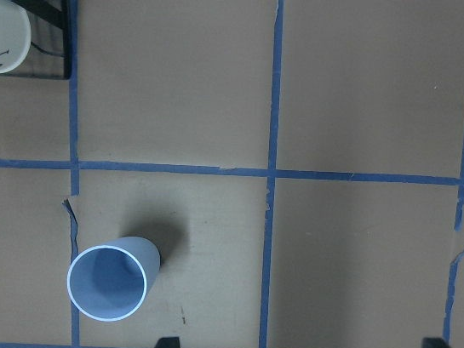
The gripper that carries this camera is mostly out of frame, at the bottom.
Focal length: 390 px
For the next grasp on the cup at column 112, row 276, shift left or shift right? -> left
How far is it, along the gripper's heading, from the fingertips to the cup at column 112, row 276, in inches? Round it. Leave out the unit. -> 12
